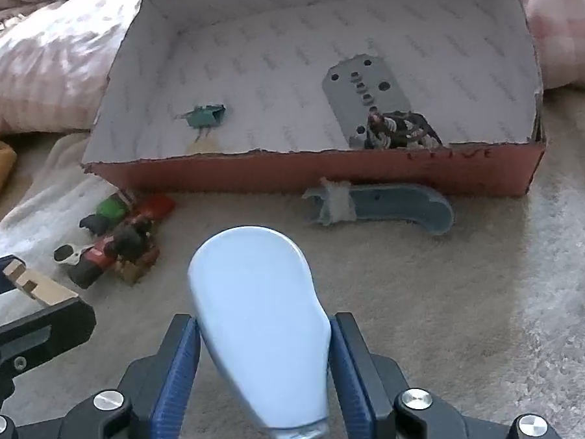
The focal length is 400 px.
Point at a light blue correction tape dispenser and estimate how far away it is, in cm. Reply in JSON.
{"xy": [263, 320], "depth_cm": 11.5}
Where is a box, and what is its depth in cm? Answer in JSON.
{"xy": [259, 10], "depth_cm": 29.8}
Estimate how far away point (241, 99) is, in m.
0.27
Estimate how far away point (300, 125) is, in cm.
24.5
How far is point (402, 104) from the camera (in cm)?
21.5
